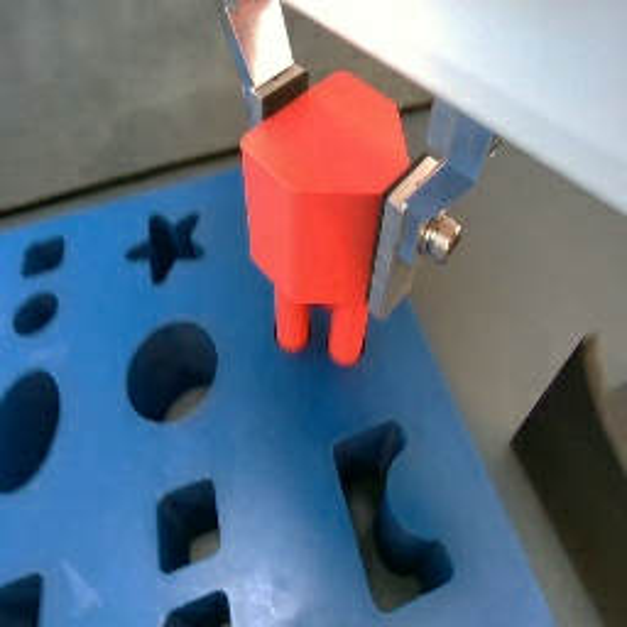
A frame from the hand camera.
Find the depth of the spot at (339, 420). Maybe 16.6 centimeters.
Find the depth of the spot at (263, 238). Maybe 14.4 centimeters.
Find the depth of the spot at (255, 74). Maybe 13.4 centimeters.
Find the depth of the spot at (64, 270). Maybe 21.1 centimeters.
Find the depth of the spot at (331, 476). Maybe 15.4 centimeters.
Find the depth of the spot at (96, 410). Maybe 17.0 centimeters.
